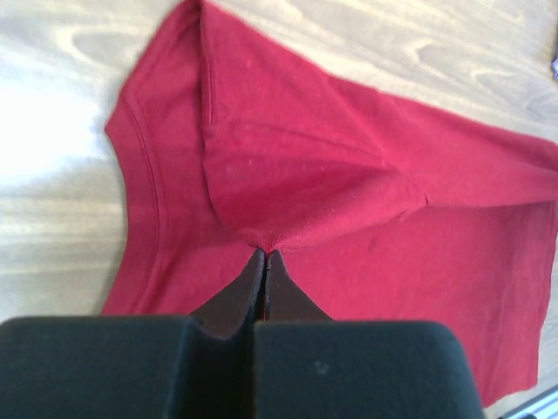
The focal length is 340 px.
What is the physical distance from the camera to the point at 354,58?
0.298 meters

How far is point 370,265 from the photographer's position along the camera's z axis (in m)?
0.332

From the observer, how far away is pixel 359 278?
1.068 ft

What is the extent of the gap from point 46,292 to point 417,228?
330 mm

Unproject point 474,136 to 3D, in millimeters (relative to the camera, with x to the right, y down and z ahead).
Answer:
(229, -91, 401)

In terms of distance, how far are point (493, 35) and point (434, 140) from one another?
176mm

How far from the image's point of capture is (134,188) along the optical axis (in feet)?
0.695

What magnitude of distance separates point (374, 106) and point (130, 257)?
0.238m

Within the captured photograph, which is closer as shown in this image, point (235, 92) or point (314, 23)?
point (235, 92)

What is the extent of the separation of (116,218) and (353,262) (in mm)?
206

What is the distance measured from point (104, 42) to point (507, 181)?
457 mm

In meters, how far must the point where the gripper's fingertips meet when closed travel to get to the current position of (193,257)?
0.101

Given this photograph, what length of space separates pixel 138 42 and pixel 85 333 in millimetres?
221

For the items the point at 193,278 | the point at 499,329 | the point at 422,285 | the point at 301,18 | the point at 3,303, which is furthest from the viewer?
the point at 499,329

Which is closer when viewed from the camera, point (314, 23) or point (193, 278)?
point (193, 278)

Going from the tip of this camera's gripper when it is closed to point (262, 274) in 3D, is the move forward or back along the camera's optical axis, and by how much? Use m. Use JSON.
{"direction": "back", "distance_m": 0.036}

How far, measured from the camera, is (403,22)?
12.84 inches

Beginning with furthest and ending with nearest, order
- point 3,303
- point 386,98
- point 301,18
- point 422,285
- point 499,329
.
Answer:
point 499,329
point 422,285
point 386,98
point 301,18
point 3,303

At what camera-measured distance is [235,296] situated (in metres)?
0.092

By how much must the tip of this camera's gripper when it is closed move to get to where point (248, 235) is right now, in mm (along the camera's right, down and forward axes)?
(-17, -3, 102)

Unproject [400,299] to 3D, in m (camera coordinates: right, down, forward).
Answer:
(0.126, 0.091, 0.359)

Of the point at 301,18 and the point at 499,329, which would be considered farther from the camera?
the point at 499,329

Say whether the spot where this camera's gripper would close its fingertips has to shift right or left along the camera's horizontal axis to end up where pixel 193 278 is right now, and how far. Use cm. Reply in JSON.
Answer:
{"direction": "left", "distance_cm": 5.4}

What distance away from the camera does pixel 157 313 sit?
0.726 ft

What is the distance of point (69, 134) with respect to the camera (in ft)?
0.634

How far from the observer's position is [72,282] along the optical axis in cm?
20.1

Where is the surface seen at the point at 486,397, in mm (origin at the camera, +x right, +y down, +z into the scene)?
(293, 262, 481)
